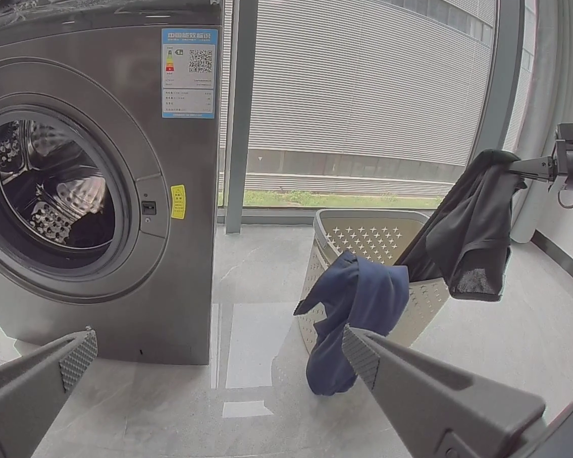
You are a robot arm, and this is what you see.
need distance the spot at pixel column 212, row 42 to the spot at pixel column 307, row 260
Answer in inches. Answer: 36.8 in or so.
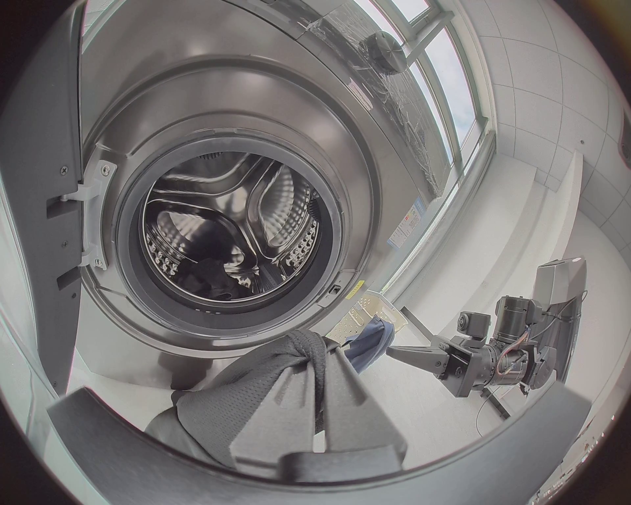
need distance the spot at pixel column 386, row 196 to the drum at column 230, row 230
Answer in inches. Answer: 17.0 in or so.
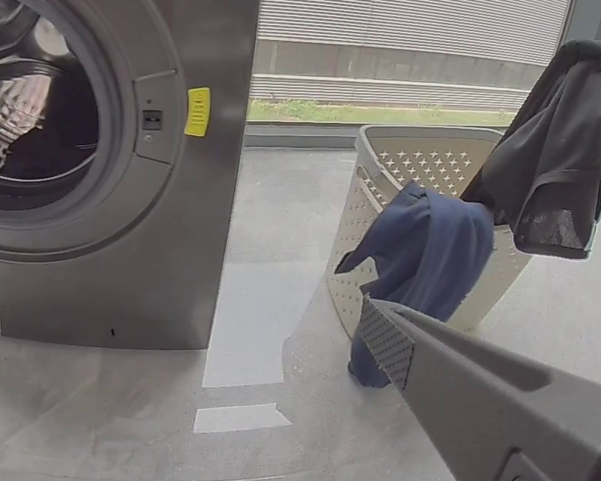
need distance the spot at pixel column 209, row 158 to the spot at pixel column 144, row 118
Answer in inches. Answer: 3.3 in or so.
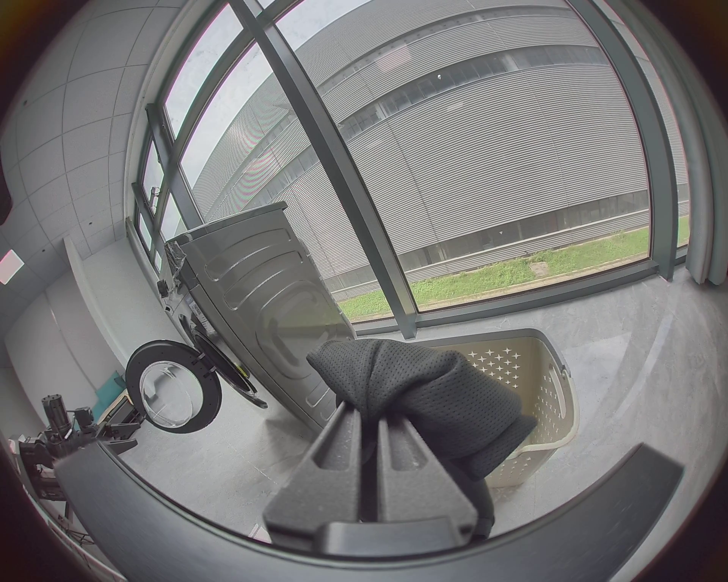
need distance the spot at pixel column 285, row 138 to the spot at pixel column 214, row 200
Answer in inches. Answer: 36.1 in or so.
